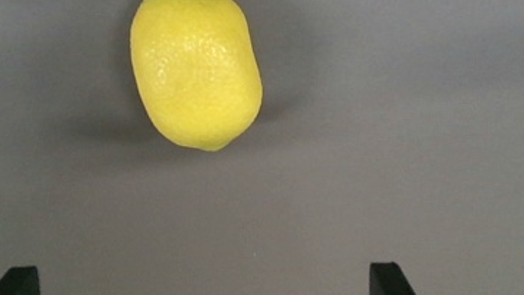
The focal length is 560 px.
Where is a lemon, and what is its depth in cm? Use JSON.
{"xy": [192, 58], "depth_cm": 24.9}
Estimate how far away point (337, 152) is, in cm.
32.5
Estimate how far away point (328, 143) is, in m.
0.323
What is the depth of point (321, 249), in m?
0.347
